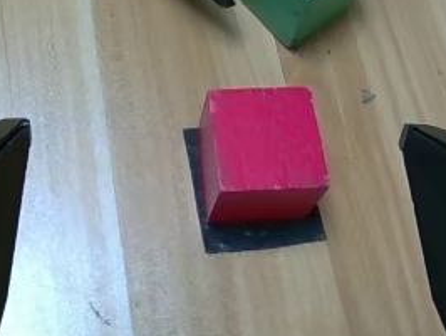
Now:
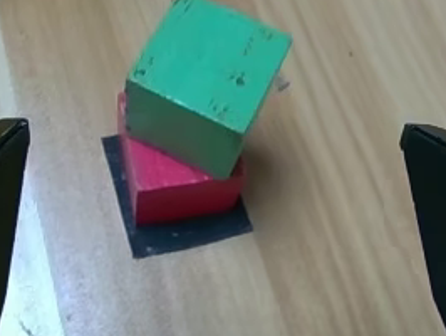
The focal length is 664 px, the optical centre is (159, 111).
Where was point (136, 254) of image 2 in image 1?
[208, 249]
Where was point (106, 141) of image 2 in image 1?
[187, 133]
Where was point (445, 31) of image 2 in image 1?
out of view
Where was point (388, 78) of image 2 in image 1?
out of view
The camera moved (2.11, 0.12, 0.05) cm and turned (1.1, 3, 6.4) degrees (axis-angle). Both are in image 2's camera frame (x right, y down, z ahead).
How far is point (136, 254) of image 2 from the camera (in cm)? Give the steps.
Match in image 1: (208, 249)
Lens distortion: small
Without the rotation = (208, 249) rotated by (-1.1, -3, -6.4) degrees = (189, 257)
Disparity in x = 189 - 136 = 53 px
Pixels from centre = 189 - 159 = 30 px
Depth = (focal length * move right - pixels from centre * move ahead) / disparity = (664 * 2.11 - 30 * 0.05) / 53 = (1401.04 - 1.5) / 53 = 1399.54 / 53 = 26.4 cm
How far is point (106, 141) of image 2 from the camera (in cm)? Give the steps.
Match in image 1: (187, 133)
Lens distortion: small
Without the rotation = (187, 133) rotated by (-1.1, -3, -6.4) degrees = (155, 144)
Disparity in x = 155 - 106 = 49 px
Pixels from centre = 155 - 159 = -4 px
Depth = (focal length * move right - pixels from centre * move ahead) / disparity = (664 * 2.11 - (-4) * 0.05) / 49 = (1401.04 - (-0.2)) / 49 = 1401.24 / 49 = 28.6 cm
